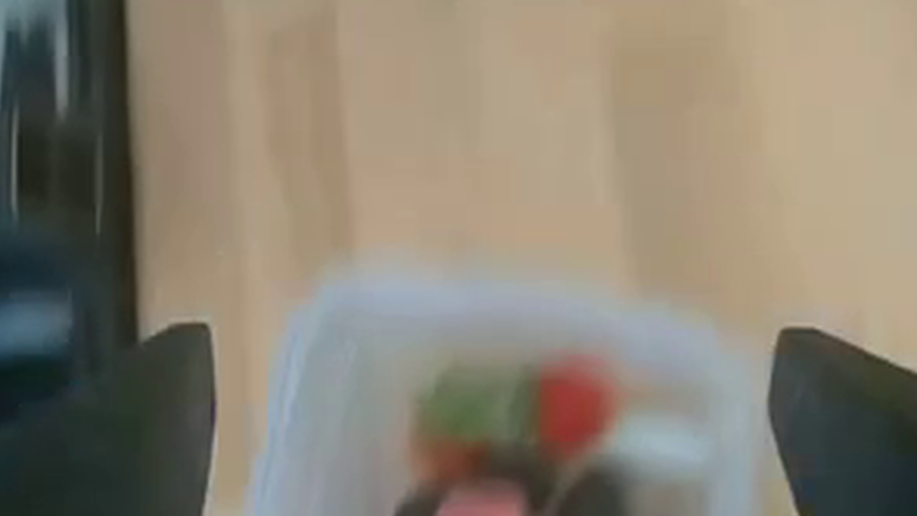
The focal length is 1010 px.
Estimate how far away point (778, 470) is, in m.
0.29
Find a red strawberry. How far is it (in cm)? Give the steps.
Position in the image: (573, 383)
Edges: (575, 359), (575, 455)
Size in the image = 455 - 359 = 96 px
Real size ~ 3.0 cm
Depth = focal length * real size / size in the image = 1010 * 3.0 / 96 = 31.6 cm
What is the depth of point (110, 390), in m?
0.09
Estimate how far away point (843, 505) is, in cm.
9.2
